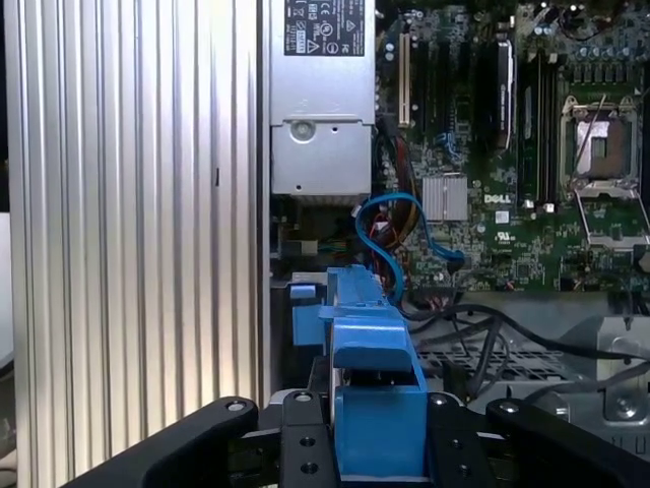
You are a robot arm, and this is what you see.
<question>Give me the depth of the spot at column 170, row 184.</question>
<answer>Roughly 40.4 centimeters</answer>
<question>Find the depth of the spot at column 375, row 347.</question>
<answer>Roughly 10.2 centimeters</answer>
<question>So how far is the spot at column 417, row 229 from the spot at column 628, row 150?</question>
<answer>Roughly 22.5 centimeters</answer>
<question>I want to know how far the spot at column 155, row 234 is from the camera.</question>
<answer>Roughly 40.6 centimeters</answer>
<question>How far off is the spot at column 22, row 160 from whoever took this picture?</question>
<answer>Roughly 40.2 centimeters</answer>
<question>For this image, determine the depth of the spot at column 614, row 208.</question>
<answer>Roughly 40.1 centimeters</answer>
